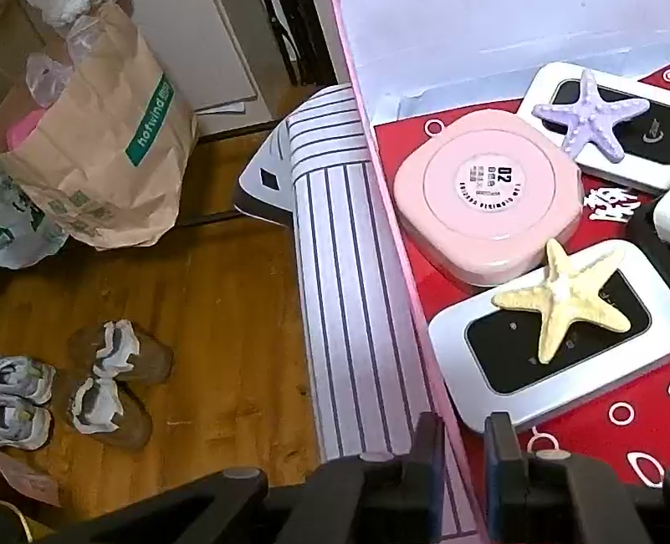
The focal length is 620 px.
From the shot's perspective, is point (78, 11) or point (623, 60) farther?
point (78, 11)

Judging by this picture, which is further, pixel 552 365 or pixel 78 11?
pixel 78 11

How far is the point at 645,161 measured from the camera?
0.857ft

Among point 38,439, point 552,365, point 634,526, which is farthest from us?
point 38,439

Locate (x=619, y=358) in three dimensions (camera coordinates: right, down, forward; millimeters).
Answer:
(106, 33, 215)

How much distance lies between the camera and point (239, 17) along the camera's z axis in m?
1.174

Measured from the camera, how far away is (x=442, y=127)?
302 millimetres

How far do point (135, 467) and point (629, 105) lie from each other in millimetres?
1023

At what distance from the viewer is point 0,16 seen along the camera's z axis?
1007 millimetres

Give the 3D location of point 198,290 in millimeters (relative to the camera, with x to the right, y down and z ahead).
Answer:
(-270, 35, 1214)

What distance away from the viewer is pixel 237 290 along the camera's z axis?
1185 millimetres

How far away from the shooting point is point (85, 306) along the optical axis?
1.281 m

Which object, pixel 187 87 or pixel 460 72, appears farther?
pixel 187 87

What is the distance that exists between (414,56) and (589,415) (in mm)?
193

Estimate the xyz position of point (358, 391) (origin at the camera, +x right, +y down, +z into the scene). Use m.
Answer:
(0.009, 0.049, 0.253)

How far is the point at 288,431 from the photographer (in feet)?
3.297

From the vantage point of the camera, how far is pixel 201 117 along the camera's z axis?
4.355ft

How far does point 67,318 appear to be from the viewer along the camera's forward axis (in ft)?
4.193

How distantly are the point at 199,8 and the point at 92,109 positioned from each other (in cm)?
34.7

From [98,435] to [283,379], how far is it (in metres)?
0.363

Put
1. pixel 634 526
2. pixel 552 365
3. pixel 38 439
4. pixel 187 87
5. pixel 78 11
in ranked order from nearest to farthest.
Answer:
pixel 634 526
pixel 552 365
pixel 78 11
pixel 38 439
pixel 187 87

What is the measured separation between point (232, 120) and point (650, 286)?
1225mm

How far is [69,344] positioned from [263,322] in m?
0.425
